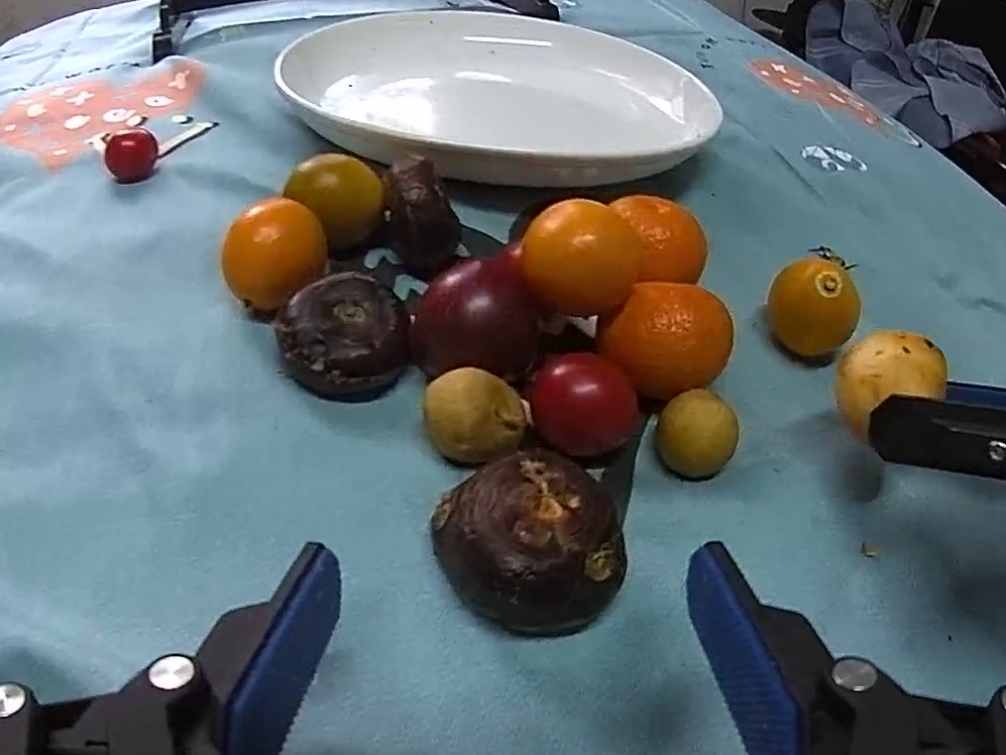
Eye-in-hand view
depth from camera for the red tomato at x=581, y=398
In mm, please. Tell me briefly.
Close to 169mm.
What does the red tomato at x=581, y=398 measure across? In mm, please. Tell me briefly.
About 30mm.
